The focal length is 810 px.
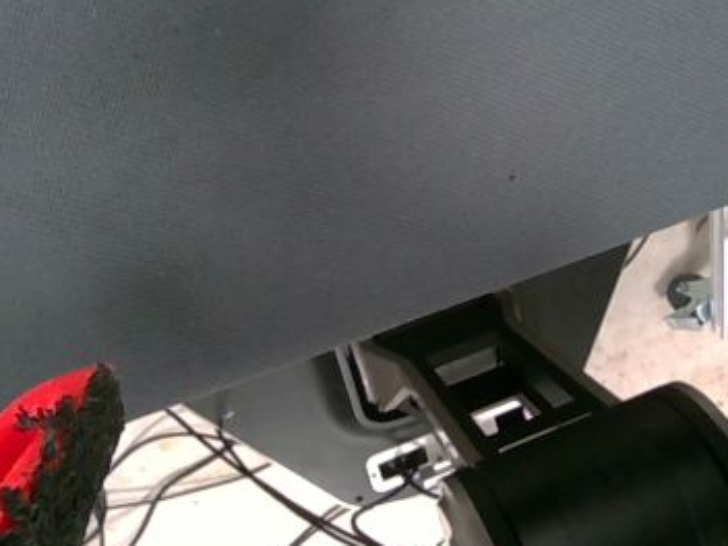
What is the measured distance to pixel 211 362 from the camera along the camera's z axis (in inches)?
6.86

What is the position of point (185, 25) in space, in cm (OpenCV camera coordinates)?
(-3.1, -4.4, 14.1)

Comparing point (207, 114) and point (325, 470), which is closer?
point (207, 114)

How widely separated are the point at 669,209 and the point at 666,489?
317 mm

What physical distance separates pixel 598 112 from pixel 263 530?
1338 millimetres

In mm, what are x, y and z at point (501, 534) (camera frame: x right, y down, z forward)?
(76, 143, 448)

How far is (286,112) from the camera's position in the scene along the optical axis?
15.3cm

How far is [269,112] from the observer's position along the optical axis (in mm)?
152

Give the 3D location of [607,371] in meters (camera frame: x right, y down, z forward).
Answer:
(0.444, 0.178, 1.459)

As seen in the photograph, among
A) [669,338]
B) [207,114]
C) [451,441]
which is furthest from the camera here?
[669,338]

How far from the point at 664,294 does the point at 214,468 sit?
0.826 meters

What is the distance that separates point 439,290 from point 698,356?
4.823ft

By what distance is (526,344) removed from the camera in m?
0.709

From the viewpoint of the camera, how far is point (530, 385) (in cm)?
70.8

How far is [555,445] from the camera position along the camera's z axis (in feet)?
1.619

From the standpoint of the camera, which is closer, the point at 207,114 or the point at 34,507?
the point at 34,507

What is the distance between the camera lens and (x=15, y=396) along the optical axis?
16.5cm

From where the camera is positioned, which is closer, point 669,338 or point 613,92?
point 613,92

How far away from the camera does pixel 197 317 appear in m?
0.168

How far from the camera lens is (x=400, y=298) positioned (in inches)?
7.10

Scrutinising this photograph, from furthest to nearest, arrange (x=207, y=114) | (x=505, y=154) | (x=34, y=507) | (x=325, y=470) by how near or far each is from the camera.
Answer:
(x=325, y=470)
(x=505, y=154)
(x=207, y=114)
(x=34, y=507)

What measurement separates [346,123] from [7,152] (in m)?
0.062

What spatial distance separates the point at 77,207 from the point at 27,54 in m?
0.029
